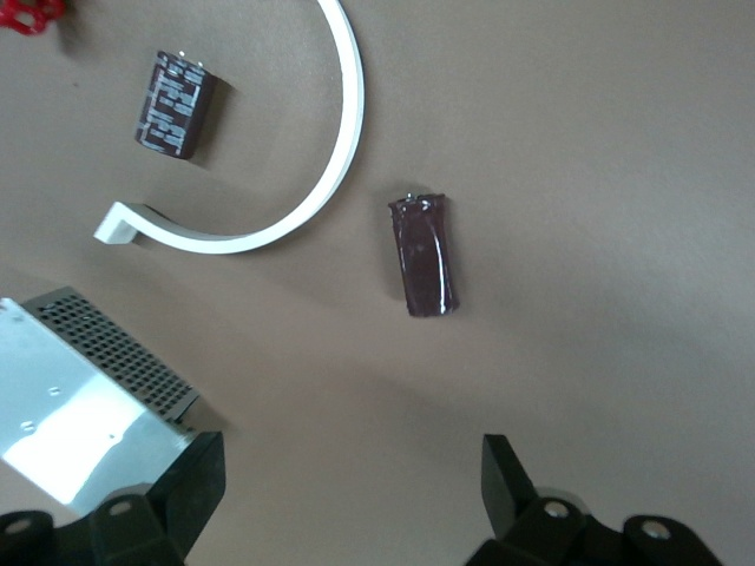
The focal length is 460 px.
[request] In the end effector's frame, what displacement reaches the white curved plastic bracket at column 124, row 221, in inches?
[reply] Left by 5.0 inches; up by 3.6 inches; forward by 3.5 inches.
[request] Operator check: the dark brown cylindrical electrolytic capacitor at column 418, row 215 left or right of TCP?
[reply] Right.
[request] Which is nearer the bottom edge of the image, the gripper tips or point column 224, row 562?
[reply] Point column 224, row 562.
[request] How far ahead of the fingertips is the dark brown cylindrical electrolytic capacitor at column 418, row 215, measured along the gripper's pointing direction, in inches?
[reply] Approx. 3.1 inches.
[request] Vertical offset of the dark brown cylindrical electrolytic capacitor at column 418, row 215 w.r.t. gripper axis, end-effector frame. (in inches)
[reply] Up by 3.7 inches.
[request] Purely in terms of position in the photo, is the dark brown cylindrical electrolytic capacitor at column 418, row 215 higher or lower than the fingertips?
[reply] Higher.
